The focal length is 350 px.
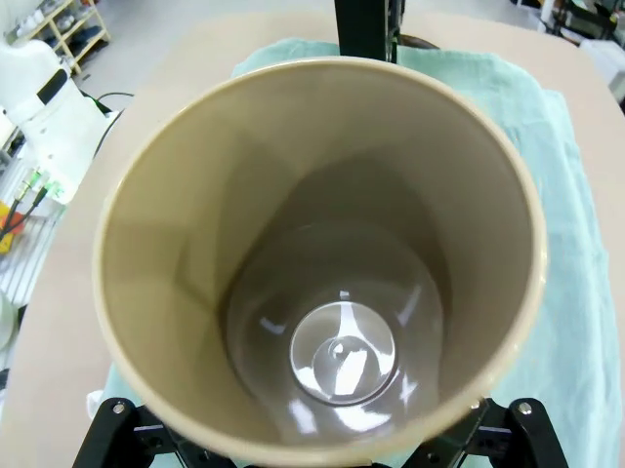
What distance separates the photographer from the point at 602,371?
0.16 metres

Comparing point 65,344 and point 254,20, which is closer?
point 65,344

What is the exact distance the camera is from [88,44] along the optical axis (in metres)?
2.21

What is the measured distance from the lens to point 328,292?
0.16 metres

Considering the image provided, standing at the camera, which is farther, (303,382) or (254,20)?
(254,20)

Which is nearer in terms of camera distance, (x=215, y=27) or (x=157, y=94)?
(x=157, y=94)

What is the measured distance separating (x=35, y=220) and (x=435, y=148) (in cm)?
65.2

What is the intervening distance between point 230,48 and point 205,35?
0.07 meters

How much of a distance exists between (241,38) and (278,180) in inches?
13.79

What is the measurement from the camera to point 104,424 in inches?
3.20

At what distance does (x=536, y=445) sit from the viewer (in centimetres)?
7.2

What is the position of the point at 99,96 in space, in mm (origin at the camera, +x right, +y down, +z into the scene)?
(-1440, -966, 1899)

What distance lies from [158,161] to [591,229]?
0.936 feet

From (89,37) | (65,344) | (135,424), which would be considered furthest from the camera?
(89,37)

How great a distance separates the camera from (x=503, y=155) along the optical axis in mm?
86

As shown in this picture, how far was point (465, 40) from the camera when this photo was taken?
342 mm

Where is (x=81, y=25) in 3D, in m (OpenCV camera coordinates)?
(-2.049, -1.884, 2.178)

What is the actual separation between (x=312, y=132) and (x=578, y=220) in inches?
8.43

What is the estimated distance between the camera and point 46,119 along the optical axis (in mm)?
369

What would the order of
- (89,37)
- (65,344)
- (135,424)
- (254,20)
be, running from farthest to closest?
(89,37)
(254,20)
(65,344)
(135,424)

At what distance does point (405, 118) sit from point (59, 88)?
490 mm

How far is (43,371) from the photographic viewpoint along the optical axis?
0.21 metres

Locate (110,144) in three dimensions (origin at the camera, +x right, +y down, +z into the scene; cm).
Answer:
(-21.9, -10.3, 32.4)
